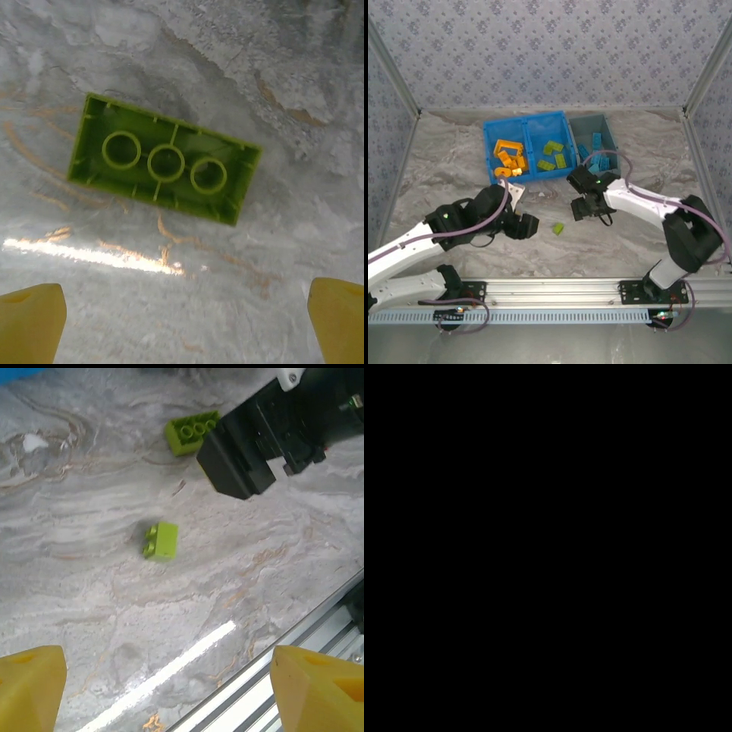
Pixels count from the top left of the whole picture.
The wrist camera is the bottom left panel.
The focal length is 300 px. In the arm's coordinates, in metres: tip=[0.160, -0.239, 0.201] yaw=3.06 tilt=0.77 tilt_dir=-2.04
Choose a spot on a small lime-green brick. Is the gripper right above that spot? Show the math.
Small lime-green brick: pixel (160, 539)
Going straight down, the gripper lands at: (95, 639)
Offset right in the picture ≈ 0.048 m
Offset up in the picture ≈ 0.086 m
Picture right, in the arm's axes = (cos(yaw), sin(yaw)) = (cos(3.06), sin(3.06)) = (-0.997, 0.082)
Picture up, in the arm's axes = (-sin(yaw), cos(yaw)) = (-0.082, -0.997)
Move = offset right × picture right + offset up × picture up = 0.048 × (-0.997, 0.082) + 0.086 × (-0.082, -0.997) = (-0.055, -0.082) m
Goal = tip + move = (0.160, -0.239) + (-0.055, -0.082) = (0.105, -0.321) m
Length of the move = √((-0.055)² + (-0.082)²) = 0.099 m
Lined up (within 0.02 m)? 0.099 ≥ 0.02, so no
